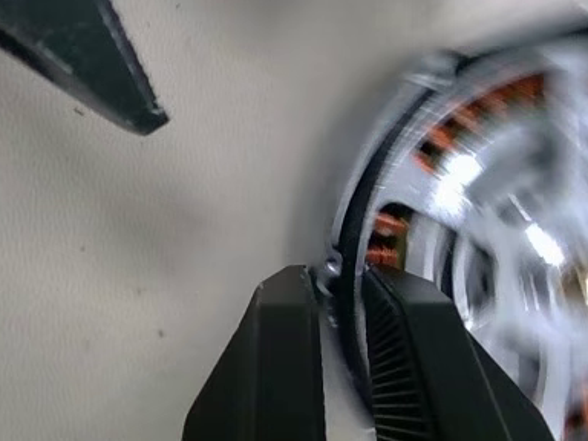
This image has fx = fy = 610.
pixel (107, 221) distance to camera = 103 mm
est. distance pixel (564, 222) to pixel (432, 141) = 26 mm
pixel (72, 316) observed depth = 104 mm
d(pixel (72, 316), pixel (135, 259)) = 15 mm
